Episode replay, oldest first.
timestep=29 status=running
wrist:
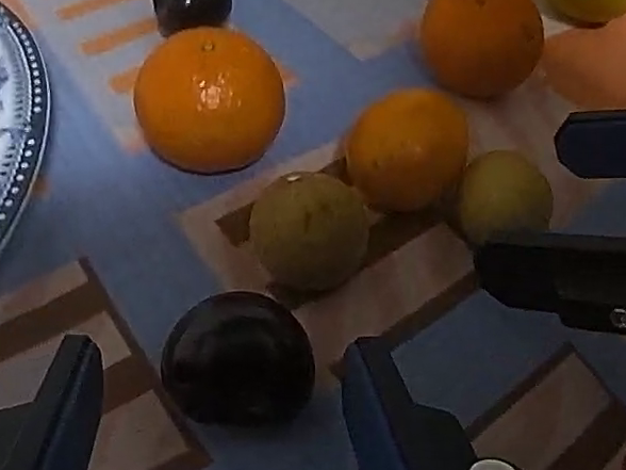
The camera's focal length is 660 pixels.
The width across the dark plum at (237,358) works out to three centimetres.
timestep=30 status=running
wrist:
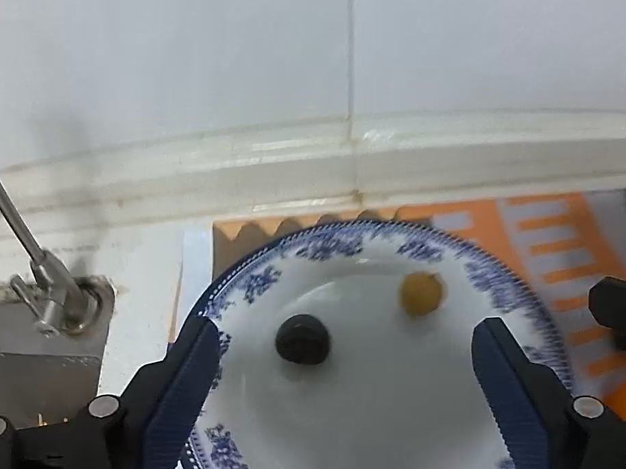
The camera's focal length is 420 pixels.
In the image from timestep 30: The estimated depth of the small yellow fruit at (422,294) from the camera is twenty-four centimetres.
